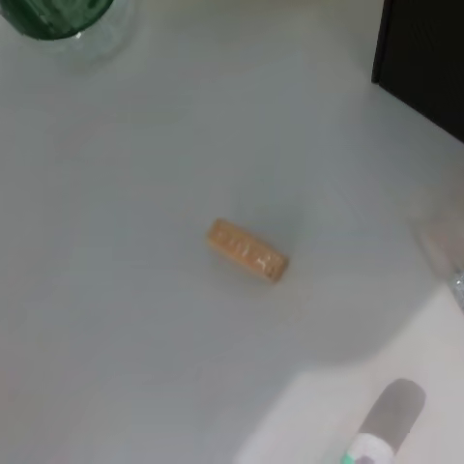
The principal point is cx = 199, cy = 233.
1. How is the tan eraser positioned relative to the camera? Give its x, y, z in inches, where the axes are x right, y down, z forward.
0.5, 0.1, 9.2
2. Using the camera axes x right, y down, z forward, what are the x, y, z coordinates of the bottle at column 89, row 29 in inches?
-1.9, -3.4, 9.9
